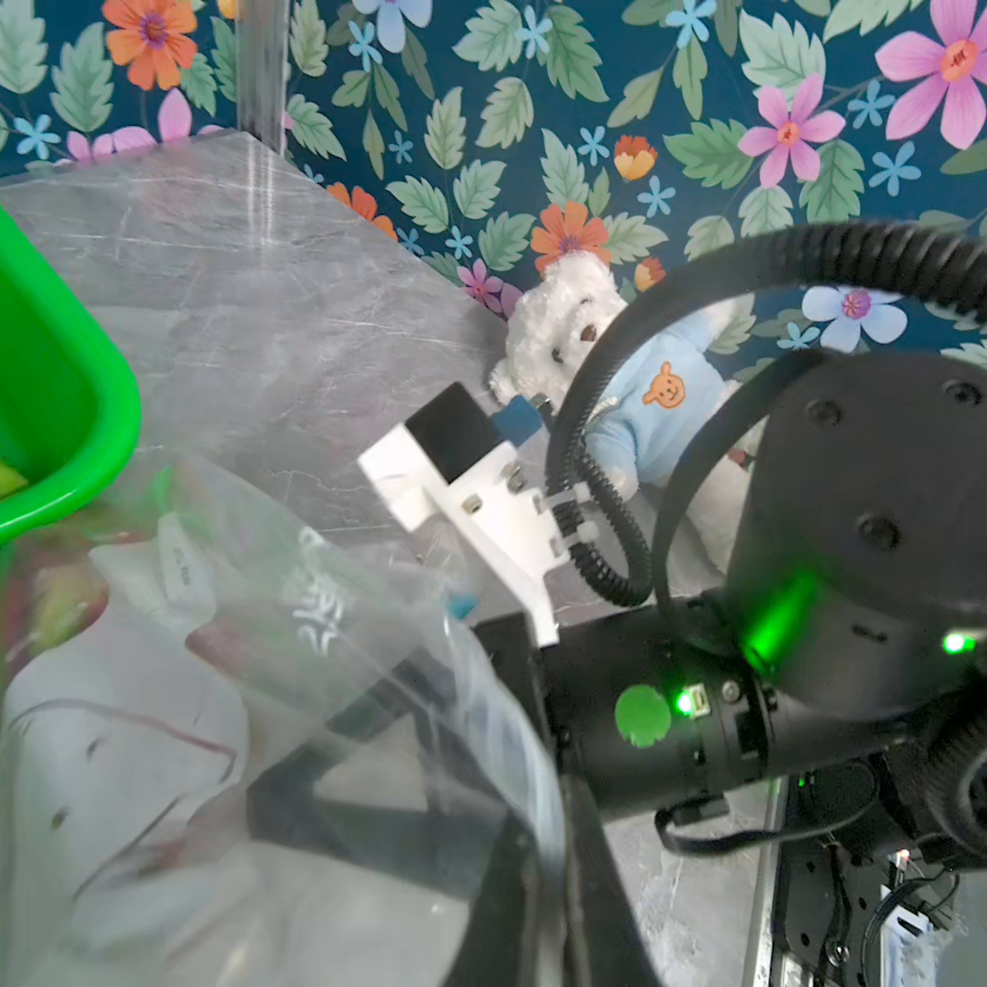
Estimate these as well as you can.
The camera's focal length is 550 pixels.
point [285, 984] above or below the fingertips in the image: Below.
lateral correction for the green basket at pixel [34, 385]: Left.
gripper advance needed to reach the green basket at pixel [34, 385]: 22.8 centimeters.
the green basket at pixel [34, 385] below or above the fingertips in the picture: Above.
